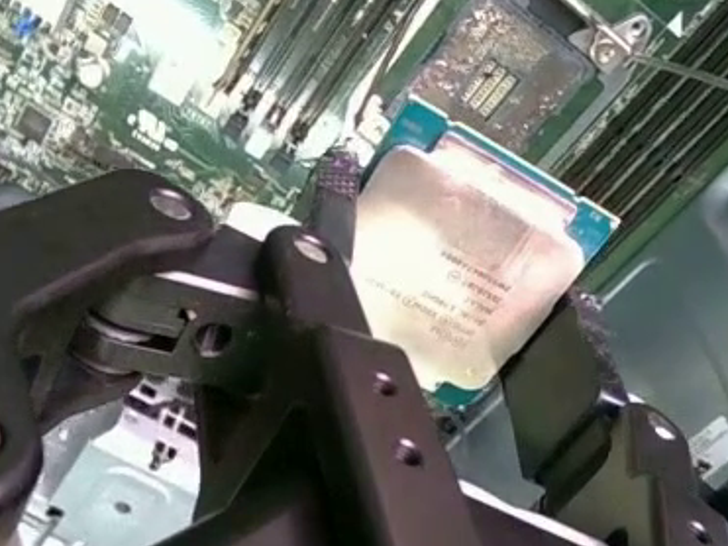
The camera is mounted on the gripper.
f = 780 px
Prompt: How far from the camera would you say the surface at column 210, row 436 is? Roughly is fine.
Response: 4 inches

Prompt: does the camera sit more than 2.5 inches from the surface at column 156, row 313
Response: yes

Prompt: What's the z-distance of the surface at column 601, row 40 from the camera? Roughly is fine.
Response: 11 inches

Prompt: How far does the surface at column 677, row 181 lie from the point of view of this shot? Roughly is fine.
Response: 12 inches

